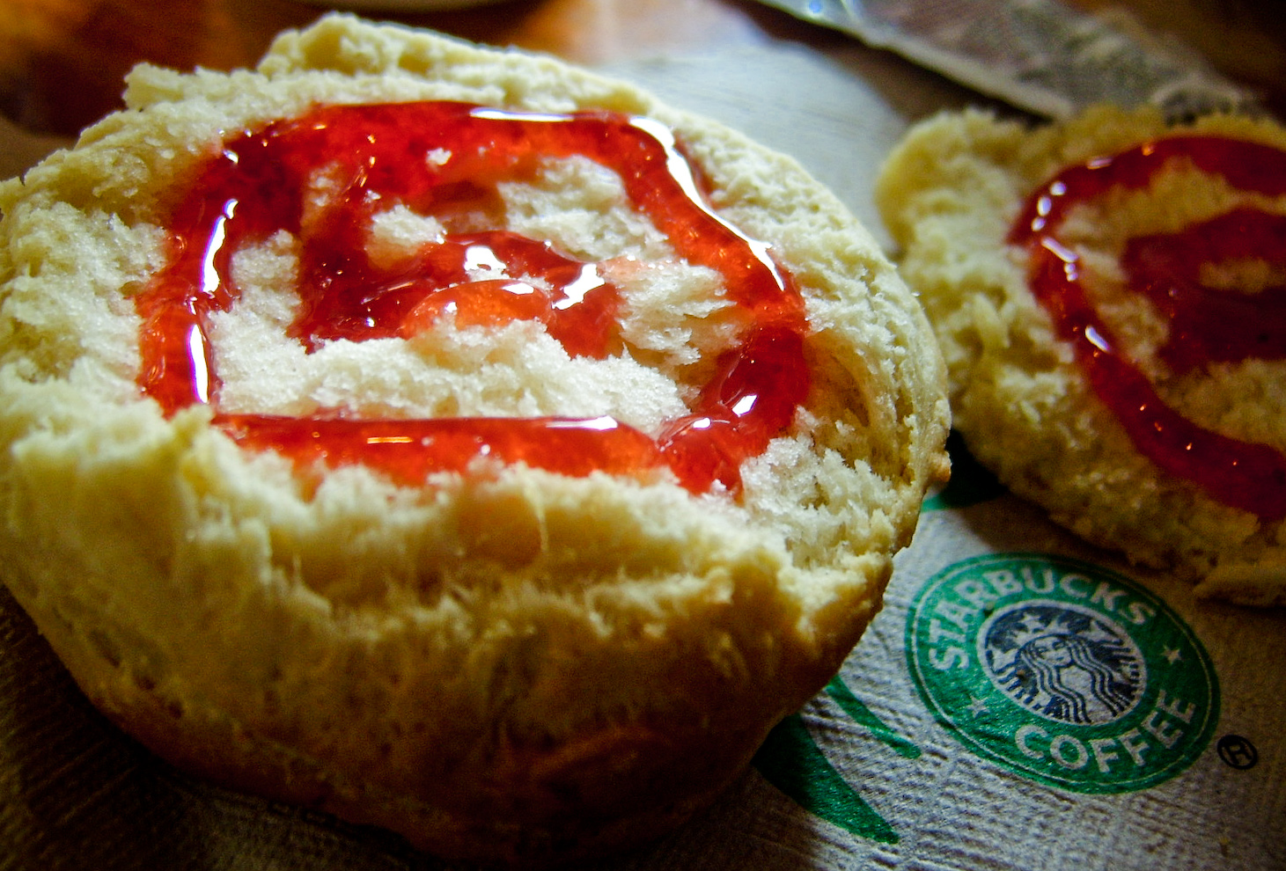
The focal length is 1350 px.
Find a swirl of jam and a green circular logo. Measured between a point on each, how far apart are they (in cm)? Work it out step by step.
Swirl of jam: pixel (444, 271), depth ≈ 11.4 cm
Green circular logo: pixel (1061, 672), depth ≈ 12.4 cm
Gap in the image plane ≈ 6.6 cm
Depth gap = 12.4 - 11.4 = 1.0 cm
Distance = √(gap in the image plane² + depth gap²) = √(6.6² + 1.0²) = 6.7 cm
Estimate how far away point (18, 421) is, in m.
0.098
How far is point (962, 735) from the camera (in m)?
0.119
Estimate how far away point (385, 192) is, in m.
0.119
